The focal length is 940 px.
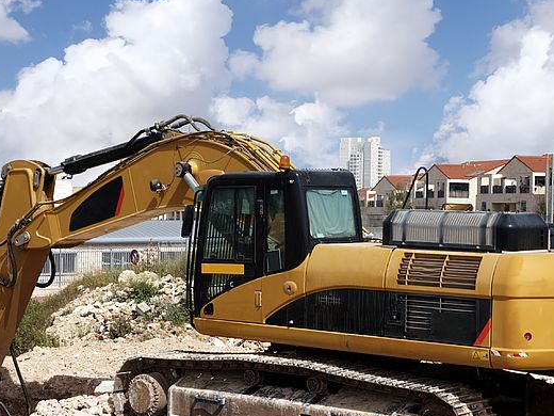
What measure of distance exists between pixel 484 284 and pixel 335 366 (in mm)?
1986

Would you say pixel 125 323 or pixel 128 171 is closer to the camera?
pixel 128 171

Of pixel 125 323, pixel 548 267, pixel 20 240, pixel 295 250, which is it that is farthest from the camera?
pixel 125 323

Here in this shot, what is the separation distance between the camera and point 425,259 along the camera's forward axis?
8795 mm

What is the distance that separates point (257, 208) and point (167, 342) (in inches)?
330

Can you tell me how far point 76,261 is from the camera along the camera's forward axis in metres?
37.3

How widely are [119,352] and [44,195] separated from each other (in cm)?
591

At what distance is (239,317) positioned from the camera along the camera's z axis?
32.8ft

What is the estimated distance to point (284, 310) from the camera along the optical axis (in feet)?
31.6

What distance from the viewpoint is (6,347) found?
40.7ft

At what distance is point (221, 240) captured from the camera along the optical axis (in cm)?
1026

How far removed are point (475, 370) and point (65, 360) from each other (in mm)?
9052

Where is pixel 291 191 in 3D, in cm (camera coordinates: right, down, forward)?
(15, -17, 963)

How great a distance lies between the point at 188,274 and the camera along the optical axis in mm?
10512

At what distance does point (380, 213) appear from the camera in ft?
227

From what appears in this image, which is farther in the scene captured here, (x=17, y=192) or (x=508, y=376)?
(x=17, y=192)

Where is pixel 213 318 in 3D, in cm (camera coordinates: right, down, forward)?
(-68, 119, 1025)

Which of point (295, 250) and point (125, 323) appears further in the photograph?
point (125, 323)

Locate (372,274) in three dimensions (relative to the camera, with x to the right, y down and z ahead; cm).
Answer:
(91, 64, 898)

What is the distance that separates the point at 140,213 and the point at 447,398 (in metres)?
4.45

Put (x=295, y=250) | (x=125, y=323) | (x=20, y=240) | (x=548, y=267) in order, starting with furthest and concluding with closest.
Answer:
(x=125, y=323) → (x=20, y=240) → (x=295, y=250) → (x=548, y=267)

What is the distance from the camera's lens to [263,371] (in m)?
10.2

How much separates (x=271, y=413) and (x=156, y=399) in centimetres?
181
